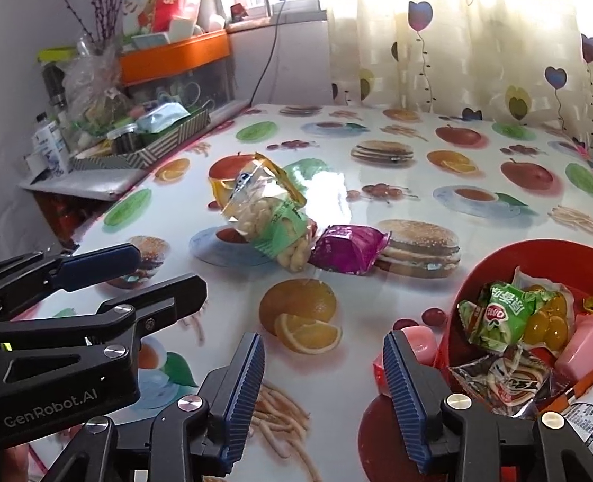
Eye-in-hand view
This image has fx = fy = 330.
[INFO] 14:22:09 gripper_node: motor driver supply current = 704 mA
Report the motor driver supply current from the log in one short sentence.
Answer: The motor driver supply current is 704 mA.
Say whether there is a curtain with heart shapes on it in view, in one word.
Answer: Yes
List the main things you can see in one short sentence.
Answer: I can see a black gripper, a clear snack bag, a purple packet, a red container of wrapped snacks, an orange bin and a curtain.
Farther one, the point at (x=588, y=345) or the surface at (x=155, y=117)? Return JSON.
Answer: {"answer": "surface at (x=155, y=117)"}
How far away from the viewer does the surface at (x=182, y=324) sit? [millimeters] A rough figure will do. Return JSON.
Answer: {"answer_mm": 270}
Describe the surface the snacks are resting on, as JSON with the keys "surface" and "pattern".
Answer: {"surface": "table with a white covering", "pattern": "printed food such as burgers and fruit"}
